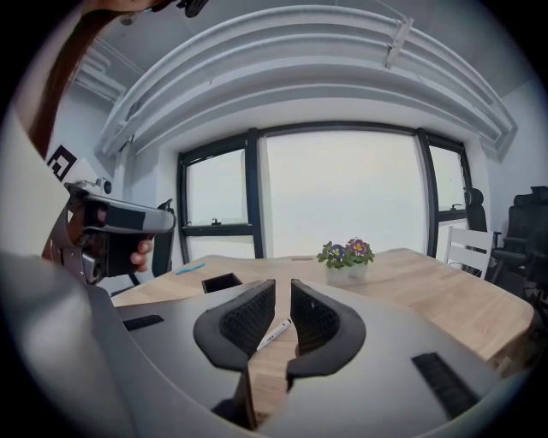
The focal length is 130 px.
What is the depth value of the holder at x=222, y=280?

Around 30.6 centimetres.

Depth to the spot at x=287, y=177, please.

Its depth is about 106.5 centimetres.

Does the spot at x=339, y=230 fall at a range of less than 40 centimetres from the camera?

no

Is the spot at x=238, y=172 set back farther from the camera than the spot at x=307, y=295?

yes

In this picture, how far from the camera is the spot at x=271, y=156?

The depth is 107.7 centimetres.

How far does the camera sit from the spot at x=186, y=182?

Roughly 121.6 centimetres from the viewpoint.

At what distance from the camera does the spot at x=273, y=237 appear?

That's 111.7 centimetres.

